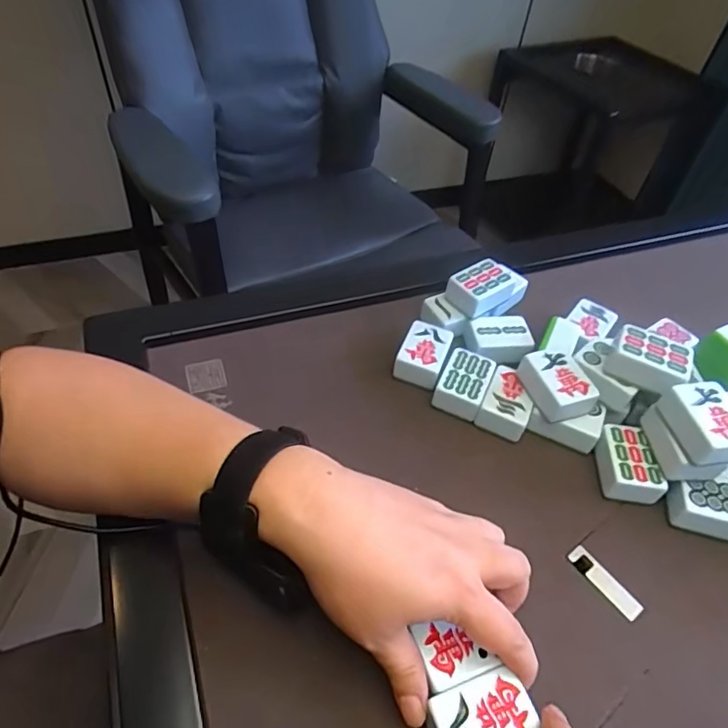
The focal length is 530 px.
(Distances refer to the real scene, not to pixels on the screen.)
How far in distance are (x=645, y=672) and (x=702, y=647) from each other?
0.041 metres

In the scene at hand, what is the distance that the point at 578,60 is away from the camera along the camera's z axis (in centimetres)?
155.5

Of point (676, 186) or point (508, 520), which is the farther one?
point (676, 186)

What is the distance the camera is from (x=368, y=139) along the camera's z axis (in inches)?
43.91

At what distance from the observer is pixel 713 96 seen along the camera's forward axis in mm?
1385

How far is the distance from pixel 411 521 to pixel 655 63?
1.798m

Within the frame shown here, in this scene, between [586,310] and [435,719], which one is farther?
[586,310]

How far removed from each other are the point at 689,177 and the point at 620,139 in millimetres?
343

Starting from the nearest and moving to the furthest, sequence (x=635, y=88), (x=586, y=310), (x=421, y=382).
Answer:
(x=421, y=382) < (x=586, y=310) < (x=635, y=88)

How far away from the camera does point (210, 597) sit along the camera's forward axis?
0.313 m

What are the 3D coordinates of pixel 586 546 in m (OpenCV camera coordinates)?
(0.154, 0.127, 0.364)

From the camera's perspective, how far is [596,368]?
40.6cm

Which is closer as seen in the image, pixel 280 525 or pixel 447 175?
pixel 280 525

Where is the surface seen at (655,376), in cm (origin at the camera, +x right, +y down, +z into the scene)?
(21.2, 0.9, 38.3)

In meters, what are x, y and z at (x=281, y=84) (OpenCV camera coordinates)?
(-0.149, -0.504, 0.949)

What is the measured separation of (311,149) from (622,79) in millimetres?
1133

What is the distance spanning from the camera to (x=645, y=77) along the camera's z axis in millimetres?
1578

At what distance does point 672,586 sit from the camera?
349 mm

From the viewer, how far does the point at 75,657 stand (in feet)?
1.445

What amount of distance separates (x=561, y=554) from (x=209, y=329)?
0.326 meters

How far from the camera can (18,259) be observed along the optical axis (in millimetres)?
1392

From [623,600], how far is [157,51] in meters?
0.906

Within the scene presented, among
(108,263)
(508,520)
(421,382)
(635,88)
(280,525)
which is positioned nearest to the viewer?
(280,525)
